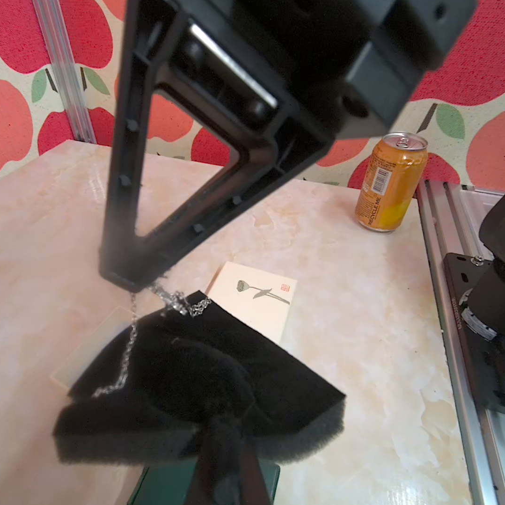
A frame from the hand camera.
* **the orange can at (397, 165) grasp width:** 6.4 centimetres
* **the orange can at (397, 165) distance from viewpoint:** 38.8 centimetres
